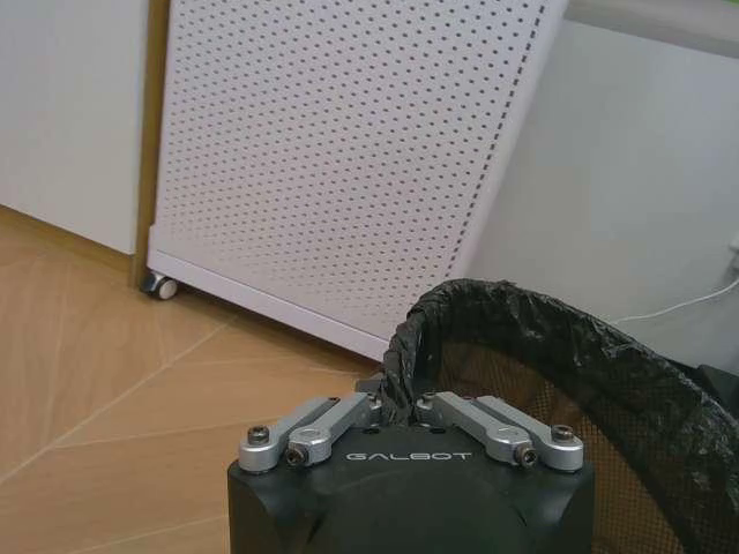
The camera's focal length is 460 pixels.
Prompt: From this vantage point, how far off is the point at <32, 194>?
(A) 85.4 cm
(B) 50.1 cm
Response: (A)

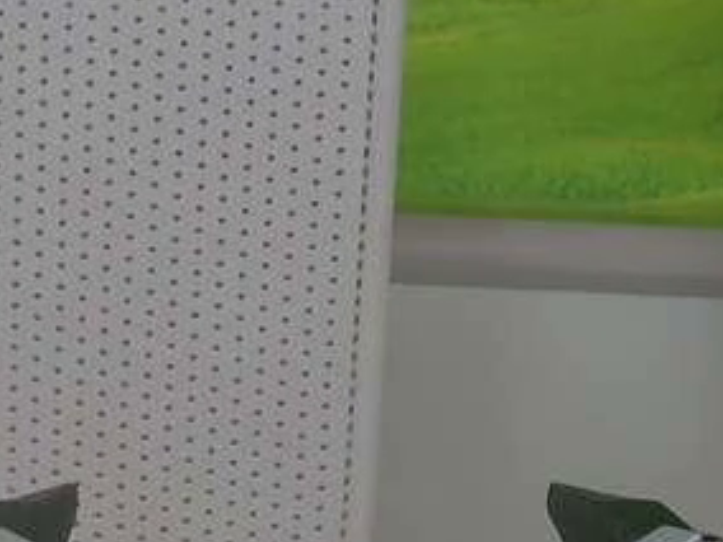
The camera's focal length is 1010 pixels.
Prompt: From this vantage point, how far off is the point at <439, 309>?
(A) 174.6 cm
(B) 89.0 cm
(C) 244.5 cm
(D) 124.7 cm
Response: (D)

